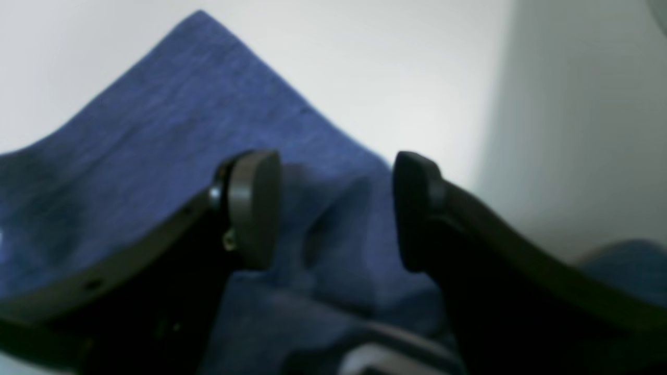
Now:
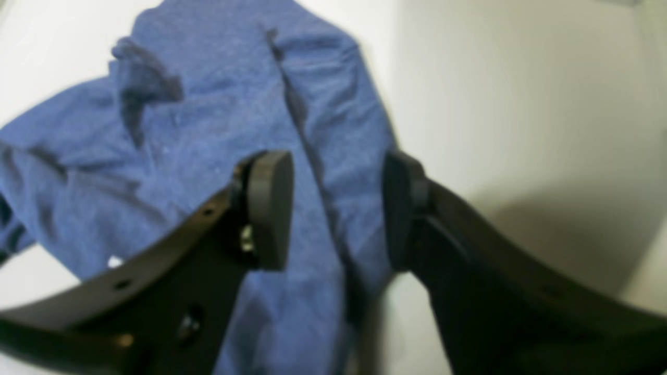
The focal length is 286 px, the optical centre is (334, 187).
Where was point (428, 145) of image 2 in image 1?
[522, 125]
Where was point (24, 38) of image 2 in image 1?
out of view
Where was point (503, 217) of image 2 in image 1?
[591, 228]
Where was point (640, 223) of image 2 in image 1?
out of view
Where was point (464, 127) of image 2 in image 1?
[560, 112]
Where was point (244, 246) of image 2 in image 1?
on the gripper
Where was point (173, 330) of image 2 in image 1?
on the gripper
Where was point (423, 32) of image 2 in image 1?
out of view
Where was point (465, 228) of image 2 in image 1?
on the gripper
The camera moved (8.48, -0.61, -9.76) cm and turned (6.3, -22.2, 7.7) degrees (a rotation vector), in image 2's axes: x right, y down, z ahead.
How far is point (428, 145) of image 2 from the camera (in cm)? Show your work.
Same point in image 1: (522, 125)
Lens distortion: small
Corrected for the turn = (522, 125) rotated by (-6.3, 22.2, -7.7) degrees = (724, 93)
Shift in x = 724 - 428 = 296 px
Pixels from centre = 724 - 334 = 390 px
Depth = (focal length * move right - pixels from centre * move ahead) / shift = (286 * 8.48 - 390 * (-9.76)) / 296 = (2425.28 - (-3806.4)) / 296 = 6231.68 / 296 = 21.1 cm
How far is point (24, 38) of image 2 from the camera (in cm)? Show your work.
Same point in image 1: out of view, so can't triangulate
Estimated depth ≈ 35.5 cm
